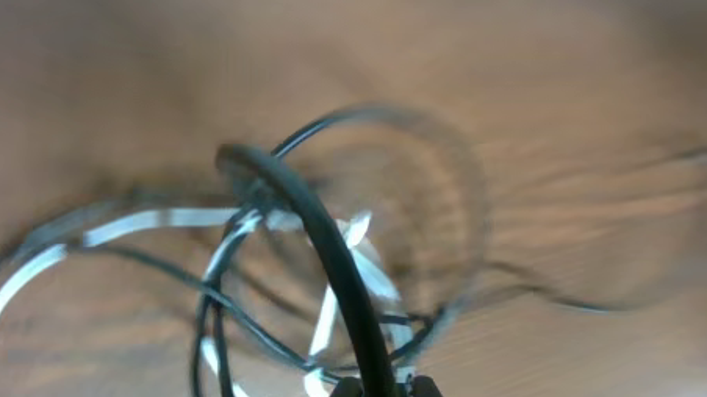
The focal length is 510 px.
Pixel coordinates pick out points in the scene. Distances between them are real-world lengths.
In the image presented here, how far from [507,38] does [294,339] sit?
0.884ft

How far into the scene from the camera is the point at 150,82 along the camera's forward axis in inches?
11.54

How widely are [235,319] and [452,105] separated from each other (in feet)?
0.669

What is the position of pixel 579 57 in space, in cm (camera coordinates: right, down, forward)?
(18.5, -11.5, 40.8)

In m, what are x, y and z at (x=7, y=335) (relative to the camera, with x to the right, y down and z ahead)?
(-0.167, 0.066, 0.251)

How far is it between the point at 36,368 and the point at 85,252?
0.196 feet

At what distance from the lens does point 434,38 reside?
0.362 meters

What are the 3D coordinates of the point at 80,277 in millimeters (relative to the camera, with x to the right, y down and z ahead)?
(-139, 41, 265)

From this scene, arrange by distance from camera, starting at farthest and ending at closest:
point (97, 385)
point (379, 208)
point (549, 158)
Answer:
1. point (549, 158)
2. point (379, 208)
3. point (97, 385)

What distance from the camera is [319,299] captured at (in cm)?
30.4

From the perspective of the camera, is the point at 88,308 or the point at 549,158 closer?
the point at 88,308

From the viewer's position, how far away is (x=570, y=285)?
369 millimetres

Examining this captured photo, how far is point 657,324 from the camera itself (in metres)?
0.394

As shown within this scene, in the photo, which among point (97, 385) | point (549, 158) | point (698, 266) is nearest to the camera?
point (97, 385)

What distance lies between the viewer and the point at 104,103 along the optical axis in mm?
283

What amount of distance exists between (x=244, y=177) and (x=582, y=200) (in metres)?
0.256

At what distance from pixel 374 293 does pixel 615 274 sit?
206 millimetres

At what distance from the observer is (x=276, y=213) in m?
0.303

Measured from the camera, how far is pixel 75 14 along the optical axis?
286 mm

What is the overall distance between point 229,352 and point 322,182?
0.114m

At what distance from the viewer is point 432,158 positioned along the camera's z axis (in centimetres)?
34.6

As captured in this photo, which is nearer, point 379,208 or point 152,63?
point 152,63
